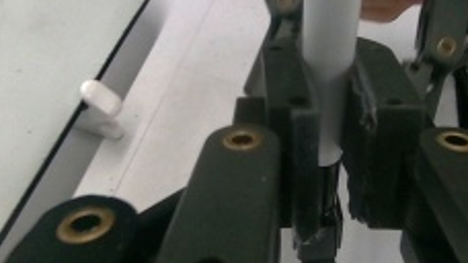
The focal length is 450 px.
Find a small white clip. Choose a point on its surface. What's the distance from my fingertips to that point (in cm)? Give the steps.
Where the fingertips would meet: at (313, 98), depth: about 10.8 cm
Small white clip: at (99, 122), depth: about 23.3 cm
Ahead = object depth - fingertip depth = 23.3 - 10.8 = 12.5 cm
Right of the fingertips: about -10.6 cm
Down from the fingertips: about 0.7 cm
Straight-line distance = sqrt(ahead^2 + right^2 + down^2) = sqrt(12.5^2 + (-10.6)^2 + 0.7^2) = 16.4 cm
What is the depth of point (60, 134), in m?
0.206
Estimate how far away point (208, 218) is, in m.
0.062
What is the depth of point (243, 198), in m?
0.067
